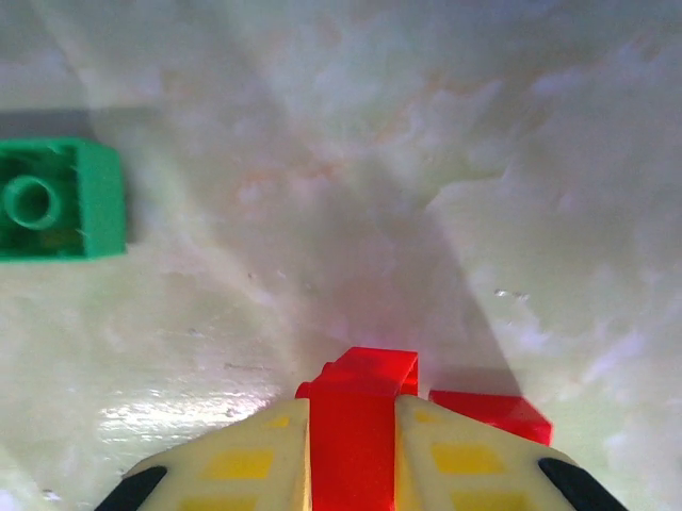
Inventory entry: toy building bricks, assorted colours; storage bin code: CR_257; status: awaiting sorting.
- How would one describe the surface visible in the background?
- It is a pale, glossy surface with a mottled, marble-like pattern.
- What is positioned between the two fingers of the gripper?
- A red block is positioned between the two fingers of the gripper.
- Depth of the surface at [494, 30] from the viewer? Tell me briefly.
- Along the camera's viewing axis, the surface at [494, 30] is 12.6 centimeters out.
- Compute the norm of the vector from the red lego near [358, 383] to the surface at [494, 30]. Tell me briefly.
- The distance from the red lego near [358, 383] to the surface at [494, 30] is 11.2 centimeters.
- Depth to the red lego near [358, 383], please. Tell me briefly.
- Seen from the camera, the red lego near [358, 383] lies at a depth of 8.8 centimeters.
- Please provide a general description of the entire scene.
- A gripper with two pale fingers bearing yellow patches holds a red block at the bottom of the view. Another red piece is visible beside the right finger, and a green toy brick lies near the left edge. The surface beneath is pale and glossy, with a mottled, marble-like pattern.
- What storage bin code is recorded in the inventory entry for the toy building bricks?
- CR_257
